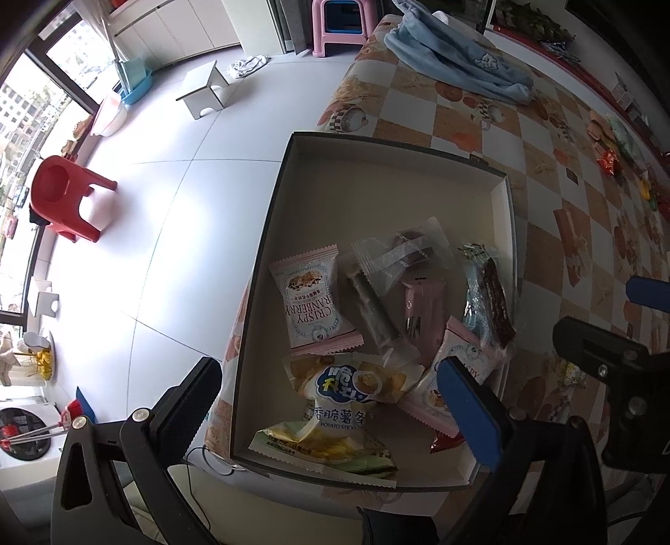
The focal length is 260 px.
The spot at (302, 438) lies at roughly 6.4 inches from the camera.
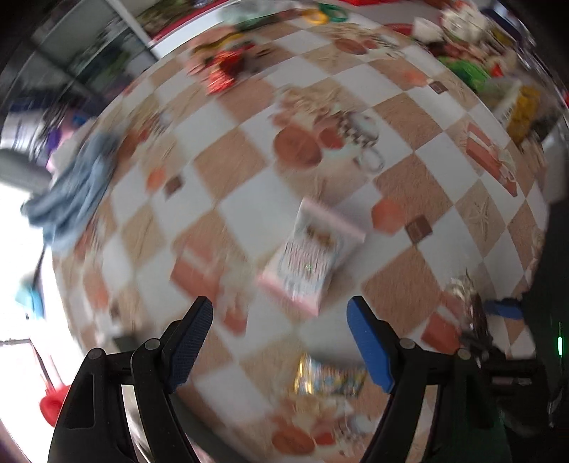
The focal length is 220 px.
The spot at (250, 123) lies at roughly 9.9 inches from the camera.
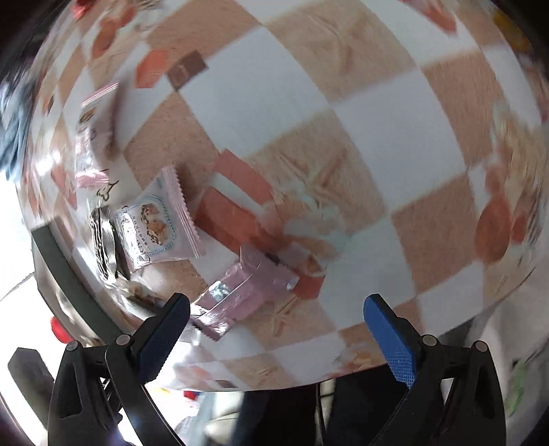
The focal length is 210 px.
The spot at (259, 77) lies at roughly 3.1 inches from the camera.
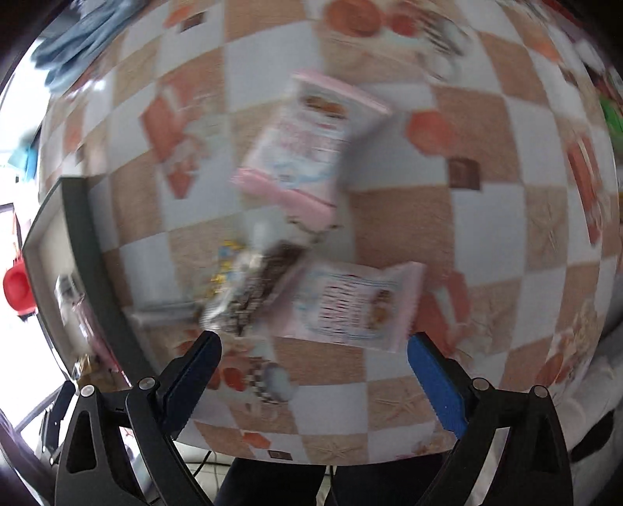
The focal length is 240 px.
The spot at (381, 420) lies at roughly 7.5 inches from the camera.
